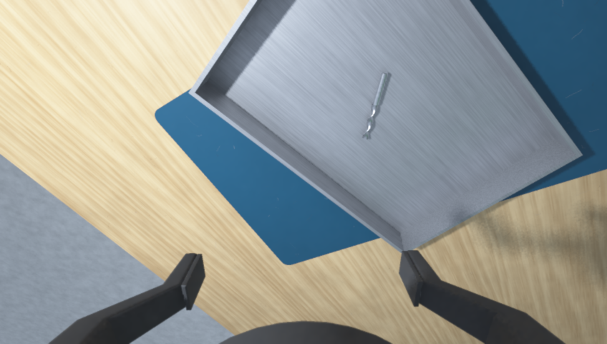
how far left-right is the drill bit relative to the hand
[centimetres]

right: 7.0

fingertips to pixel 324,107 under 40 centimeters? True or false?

true

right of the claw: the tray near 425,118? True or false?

true

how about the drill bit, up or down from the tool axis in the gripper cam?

up

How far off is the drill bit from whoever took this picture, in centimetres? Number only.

27.0

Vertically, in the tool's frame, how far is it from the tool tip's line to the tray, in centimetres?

up: 2.0

